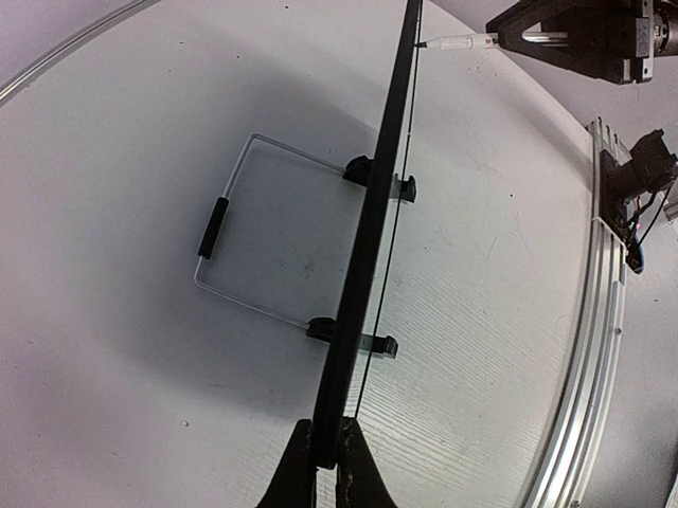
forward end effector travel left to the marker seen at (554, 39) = 158 millimetres
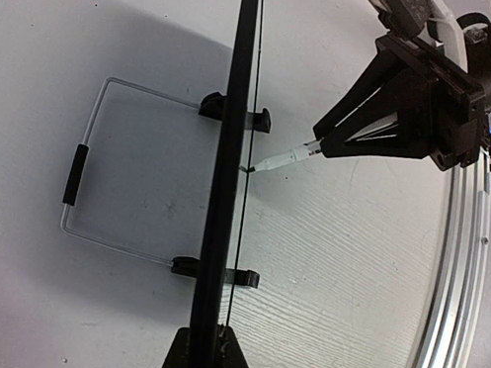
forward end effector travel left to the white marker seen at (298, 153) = 144 millimetres
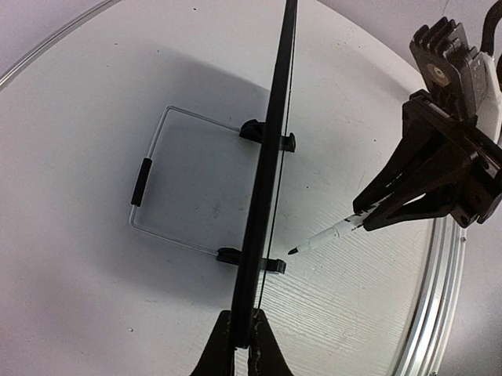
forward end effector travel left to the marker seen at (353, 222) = 76 millimetres
